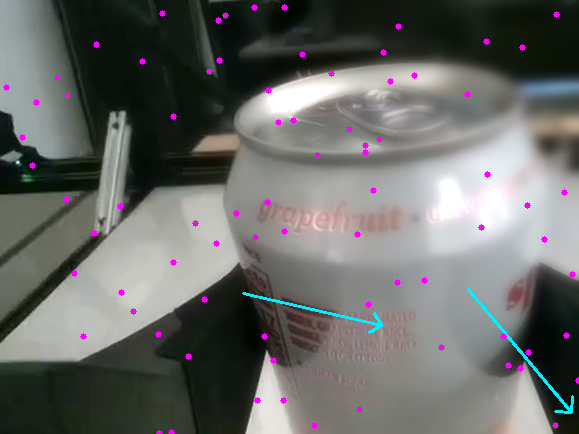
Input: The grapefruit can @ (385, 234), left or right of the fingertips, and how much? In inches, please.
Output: 0.2 inches left.
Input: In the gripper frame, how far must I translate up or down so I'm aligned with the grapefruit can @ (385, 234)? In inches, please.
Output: 1.1 inches up.
